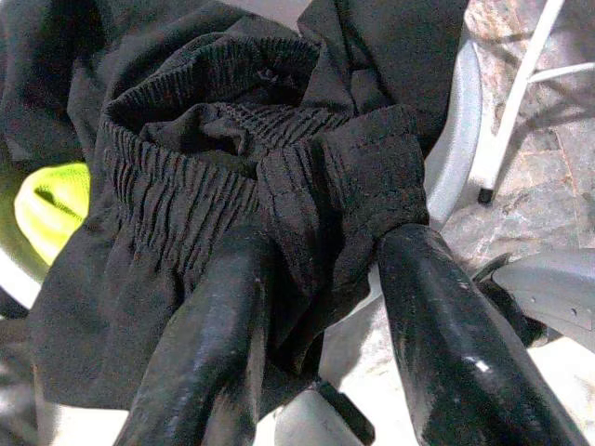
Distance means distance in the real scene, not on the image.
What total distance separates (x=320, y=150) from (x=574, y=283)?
334 millimetres

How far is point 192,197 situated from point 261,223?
2.8 cm

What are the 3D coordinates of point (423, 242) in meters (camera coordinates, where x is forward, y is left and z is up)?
(0.080, -0.026, -0.004)

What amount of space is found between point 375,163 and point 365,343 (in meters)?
0.69

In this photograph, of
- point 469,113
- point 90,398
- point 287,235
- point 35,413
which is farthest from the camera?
point 35,413

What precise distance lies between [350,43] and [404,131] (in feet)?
0.47

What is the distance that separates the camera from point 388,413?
70.8cm

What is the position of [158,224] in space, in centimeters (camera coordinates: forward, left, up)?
(11.5, 4.3, 0.0)

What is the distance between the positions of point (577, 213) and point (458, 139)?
76.1cm

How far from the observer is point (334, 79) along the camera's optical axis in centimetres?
19.8

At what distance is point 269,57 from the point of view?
0.19 metres

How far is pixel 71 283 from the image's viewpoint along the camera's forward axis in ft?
0.47

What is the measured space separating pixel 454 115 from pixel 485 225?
0.65 m

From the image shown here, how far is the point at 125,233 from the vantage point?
124 millimetres

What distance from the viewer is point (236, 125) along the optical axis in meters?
0.14

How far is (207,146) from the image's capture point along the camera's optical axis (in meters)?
0.15

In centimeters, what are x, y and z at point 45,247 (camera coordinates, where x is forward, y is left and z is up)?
(19.9, 13.6, -1.2)

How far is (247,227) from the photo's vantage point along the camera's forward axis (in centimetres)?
8.9

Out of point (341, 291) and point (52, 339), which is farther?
point (52, 339)

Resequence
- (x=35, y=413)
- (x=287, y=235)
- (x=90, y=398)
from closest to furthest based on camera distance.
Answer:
(x=287, y=235)
(x=90, y=398)
(x=35, y=413)

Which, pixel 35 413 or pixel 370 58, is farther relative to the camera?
pixel 35 413

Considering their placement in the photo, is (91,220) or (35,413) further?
(35,413)

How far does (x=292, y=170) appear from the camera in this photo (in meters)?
0.09
